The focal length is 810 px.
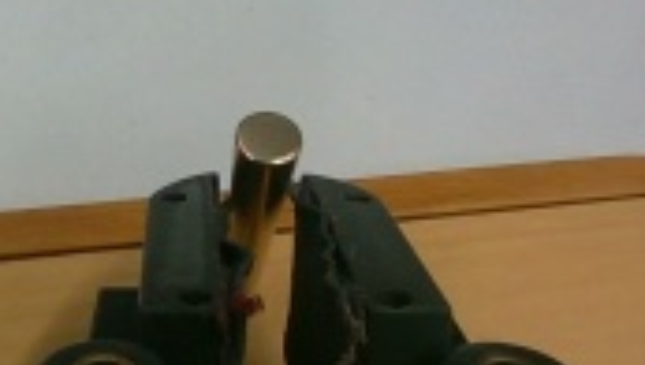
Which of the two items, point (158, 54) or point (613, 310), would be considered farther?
point (158, 54)

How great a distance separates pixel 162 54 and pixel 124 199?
0.04m

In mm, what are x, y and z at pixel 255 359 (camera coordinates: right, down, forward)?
(-11, 29, 133)

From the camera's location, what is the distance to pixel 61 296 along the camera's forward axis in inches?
5.16

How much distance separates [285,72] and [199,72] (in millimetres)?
19

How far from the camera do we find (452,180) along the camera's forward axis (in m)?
0.17

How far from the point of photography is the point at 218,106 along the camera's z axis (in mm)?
176

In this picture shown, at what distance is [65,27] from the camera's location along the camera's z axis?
7.18 inches

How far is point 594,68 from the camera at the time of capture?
0.20 meters

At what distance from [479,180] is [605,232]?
0.03 m

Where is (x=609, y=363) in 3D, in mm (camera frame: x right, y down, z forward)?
(50, 33, 154)

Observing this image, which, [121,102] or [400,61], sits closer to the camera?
[121,102]

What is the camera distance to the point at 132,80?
0.580ft

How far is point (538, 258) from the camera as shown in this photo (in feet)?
0.54

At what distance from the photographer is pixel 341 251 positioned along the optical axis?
89 mm

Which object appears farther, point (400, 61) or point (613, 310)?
point (400, 61)

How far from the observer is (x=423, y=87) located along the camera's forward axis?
0.19m

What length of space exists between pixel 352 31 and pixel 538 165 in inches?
2.06

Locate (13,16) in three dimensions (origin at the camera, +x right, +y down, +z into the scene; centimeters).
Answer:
(-7.2, -3.9, 18.2)

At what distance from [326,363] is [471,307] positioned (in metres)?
0.08
